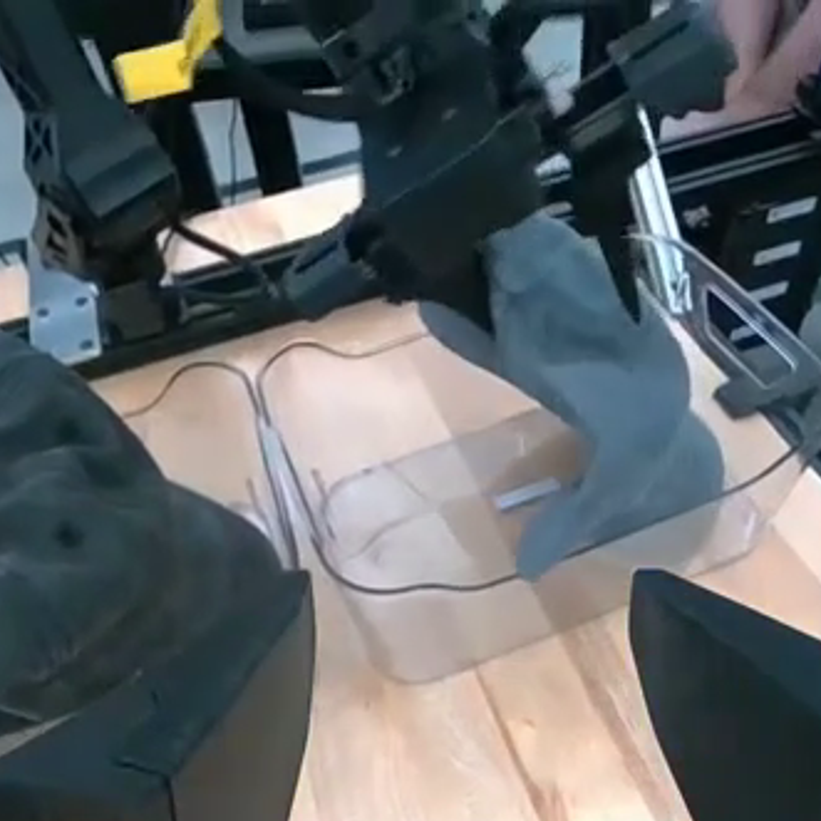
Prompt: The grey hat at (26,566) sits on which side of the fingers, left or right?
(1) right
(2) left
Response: 2

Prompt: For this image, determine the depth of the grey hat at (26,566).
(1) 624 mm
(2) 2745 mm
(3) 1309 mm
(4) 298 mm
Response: 4

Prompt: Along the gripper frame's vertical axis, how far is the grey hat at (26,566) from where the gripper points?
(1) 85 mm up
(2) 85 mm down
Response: 2

